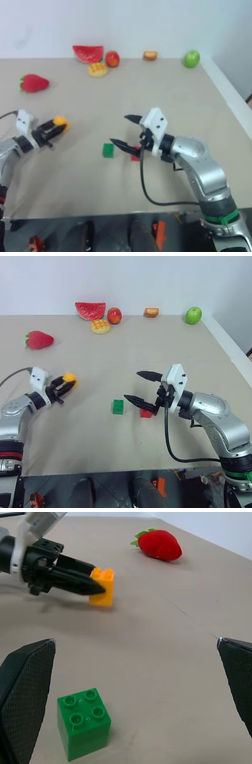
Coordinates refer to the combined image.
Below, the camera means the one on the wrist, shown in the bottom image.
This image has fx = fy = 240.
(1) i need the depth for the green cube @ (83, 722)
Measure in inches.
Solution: Roughly 6.0 inches from the viewpoint.
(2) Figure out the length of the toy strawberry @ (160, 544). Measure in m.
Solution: I make the toy strawberry @ (160, 544) about 0.104 metres.
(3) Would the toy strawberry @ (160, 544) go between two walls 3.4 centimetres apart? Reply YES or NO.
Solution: NO.
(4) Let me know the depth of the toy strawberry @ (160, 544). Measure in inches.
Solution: 19.5 inches or so.
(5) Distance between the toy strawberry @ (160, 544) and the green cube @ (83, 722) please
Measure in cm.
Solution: Close to 42.6 centimetres.
